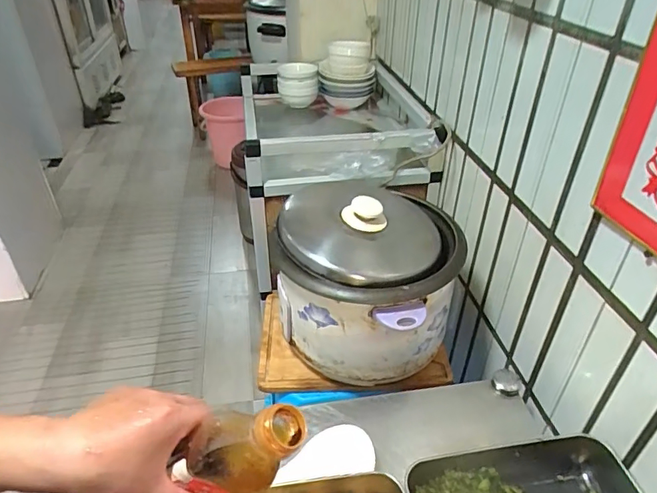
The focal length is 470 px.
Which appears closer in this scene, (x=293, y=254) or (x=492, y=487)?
(x=492, y=487)

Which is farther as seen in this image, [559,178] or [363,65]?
[363,65]

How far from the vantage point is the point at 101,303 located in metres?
1.612

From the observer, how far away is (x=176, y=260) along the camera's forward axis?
73.88 inches

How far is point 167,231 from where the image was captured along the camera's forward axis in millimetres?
1984

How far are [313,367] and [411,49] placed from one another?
85.7cm

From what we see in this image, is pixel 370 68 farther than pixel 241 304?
No

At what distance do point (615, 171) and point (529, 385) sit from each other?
37.4 cm

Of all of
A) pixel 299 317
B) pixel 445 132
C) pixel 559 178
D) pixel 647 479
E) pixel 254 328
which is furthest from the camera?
pixel 254 328

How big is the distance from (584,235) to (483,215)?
0.897 ft

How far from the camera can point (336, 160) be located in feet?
3.229

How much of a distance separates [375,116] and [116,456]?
117.0 cm

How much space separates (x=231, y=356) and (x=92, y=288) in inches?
23.54

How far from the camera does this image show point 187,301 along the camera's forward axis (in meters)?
1.667

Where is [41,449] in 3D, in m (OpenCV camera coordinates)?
(-0.201, 0.142, 0.330)

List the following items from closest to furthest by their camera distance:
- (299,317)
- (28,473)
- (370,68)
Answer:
(28,473) < (299,317) < (370,68)

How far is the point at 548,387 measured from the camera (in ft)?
2.266

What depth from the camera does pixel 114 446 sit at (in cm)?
34.6

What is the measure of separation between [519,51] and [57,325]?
1535 mm

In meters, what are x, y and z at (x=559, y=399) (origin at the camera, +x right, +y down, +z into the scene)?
(0.329, 0.219, 0.673)

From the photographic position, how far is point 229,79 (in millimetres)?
2699

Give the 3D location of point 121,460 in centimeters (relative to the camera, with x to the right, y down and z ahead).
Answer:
(-15.1, 15.6, 34.4)

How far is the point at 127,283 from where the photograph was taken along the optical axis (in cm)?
179.8
